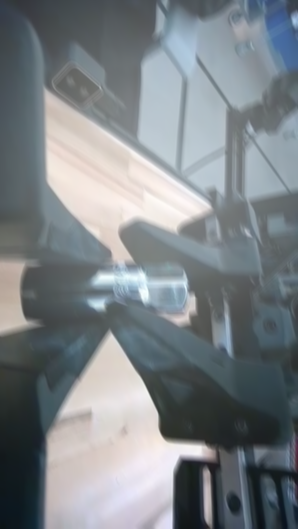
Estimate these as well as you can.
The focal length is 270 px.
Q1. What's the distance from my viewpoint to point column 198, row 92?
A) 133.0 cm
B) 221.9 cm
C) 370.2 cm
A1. B

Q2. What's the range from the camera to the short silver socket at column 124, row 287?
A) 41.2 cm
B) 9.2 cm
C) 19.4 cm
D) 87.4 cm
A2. B

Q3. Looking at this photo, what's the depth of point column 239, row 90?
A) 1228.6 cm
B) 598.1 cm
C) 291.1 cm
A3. C

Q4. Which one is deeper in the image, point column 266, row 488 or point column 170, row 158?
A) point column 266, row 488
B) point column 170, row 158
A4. B

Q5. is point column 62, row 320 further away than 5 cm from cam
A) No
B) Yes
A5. B

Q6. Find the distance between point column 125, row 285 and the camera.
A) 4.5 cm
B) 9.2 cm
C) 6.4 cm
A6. B

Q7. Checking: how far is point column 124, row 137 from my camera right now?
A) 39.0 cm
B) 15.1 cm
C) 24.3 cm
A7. A

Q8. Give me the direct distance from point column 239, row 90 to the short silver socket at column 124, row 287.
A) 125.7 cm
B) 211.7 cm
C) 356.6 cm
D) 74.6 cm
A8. C

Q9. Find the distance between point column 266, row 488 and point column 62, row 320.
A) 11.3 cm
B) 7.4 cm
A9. A

